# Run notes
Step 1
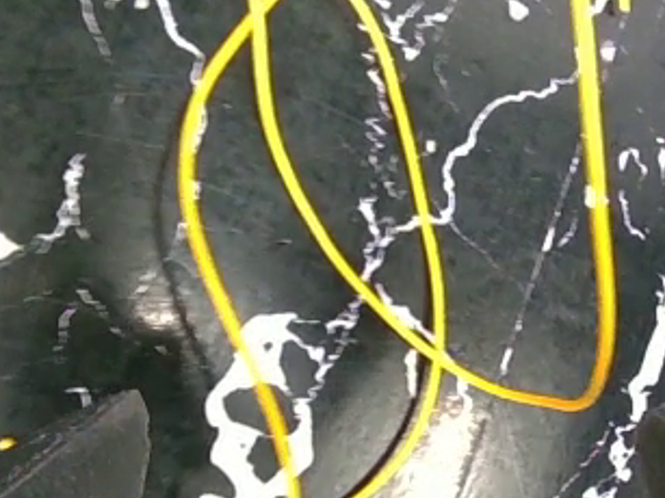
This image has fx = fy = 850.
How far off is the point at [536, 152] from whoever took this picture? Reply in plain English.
Roughly 8.0 inches from the viewpoint.
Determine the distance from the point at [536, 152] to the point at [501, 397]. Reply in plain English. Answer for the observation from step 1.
2.4 inches
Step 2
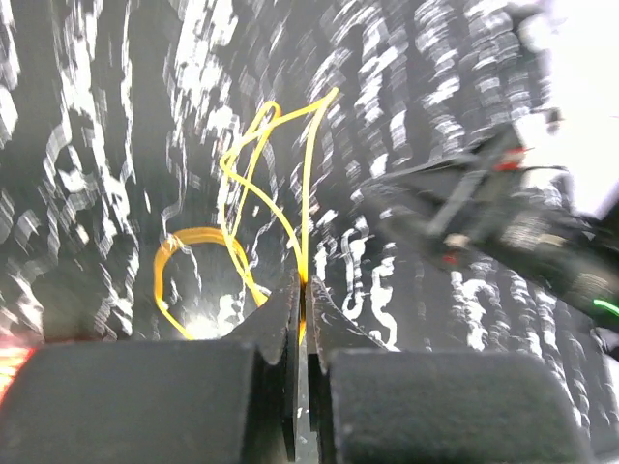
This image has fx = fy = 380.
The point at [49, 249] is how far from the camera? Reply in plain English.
About 12.1 inches from the camera.
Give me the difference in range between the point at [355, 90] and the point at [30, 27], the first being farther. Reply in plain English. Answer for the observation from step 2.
5.5 inches behind.
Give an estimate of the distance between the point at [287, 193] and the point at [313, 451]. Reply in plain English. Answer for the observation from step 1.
Roughly 2.2 inches.
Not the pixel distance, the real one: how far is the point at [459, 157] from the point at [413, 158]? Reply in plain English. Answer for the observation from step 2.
About 8.1 inches, straight-line.
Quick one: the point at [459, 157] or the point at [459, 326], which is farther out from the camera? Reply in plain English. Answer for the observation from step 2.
My answer is the point at [459, 326].
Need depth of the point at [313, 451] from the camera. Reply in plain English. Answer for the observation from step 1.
The depth is 7.3 inches.
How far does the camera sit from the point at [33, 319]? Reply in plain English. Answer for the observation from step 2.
The depth is 11.5 inches.
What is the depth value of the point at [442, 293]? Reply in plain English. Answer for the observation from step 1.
Close to 7.7 inches.
